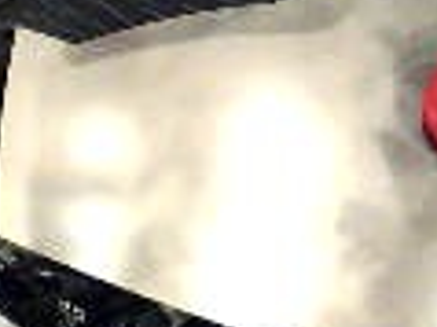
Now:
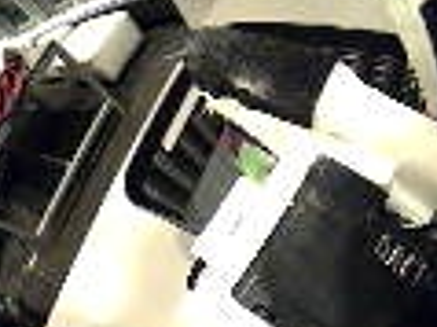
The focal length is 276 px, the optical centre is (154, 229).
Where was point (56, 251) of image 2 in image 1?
hidden
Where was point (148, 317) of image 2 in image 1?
[60, 143]
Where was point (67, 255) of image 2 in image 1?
hidden
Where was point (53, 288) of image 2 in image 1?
hidden
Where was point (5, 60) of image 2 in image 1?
out of view
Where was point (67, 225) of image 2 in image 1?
hidden
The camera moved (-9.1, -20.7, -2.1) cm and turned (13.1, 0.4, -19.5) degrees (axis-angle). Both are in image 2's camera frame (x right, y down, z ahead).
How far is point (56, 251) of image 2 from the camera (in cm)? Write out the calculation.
Same point in image 1: hidden, so can't triangulate
Depth ≈ 159.7 cm
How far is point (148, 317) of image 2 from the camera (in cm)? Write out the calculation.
Same point in image 1: (60, 143)
Lens distortion: too large to triangulate
Depth ≈ 40.7 cm
